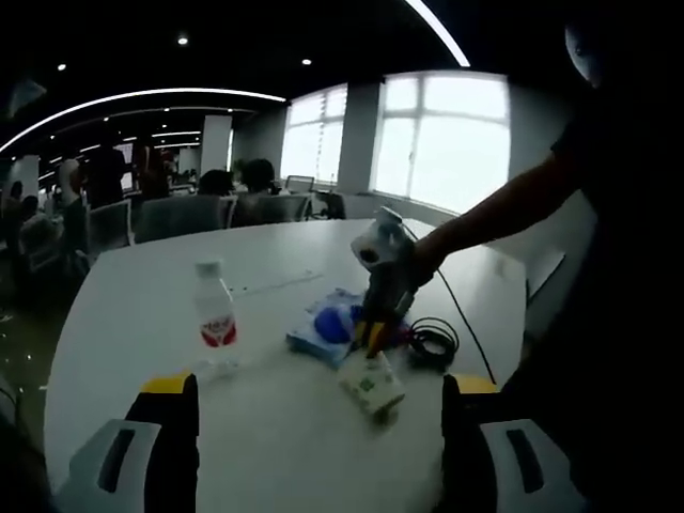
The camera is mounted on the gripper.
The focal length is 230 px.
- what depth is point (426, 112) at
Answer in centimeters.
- Close to 198 cm.
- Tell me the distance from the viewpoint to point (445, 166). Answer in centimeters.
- The depth is 206 cm.
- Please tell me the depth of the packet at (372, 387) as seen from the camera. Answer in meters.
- The packet at (372, 387) sits about 0.27 m away.
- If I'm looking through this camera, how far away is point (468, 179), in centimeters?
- Looks like 190 cm.
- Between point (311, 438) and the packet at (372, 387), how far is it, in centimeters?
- 11 cm
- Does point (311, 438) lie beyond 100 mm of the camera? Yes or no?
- yes
